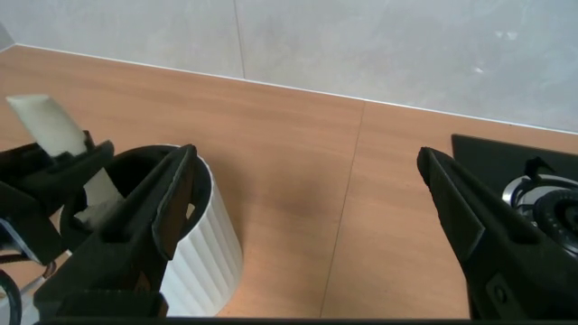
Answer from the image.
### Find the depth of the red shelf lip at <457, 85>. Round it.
I don't see the red shelf lip anywhere in the frame.

### At which pixel can you see the counter, and how far away, in m?
<299, 212>, 0.53 m

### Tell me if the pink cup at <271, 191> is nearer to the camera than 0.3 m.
No pink cup in view, so I can't say.

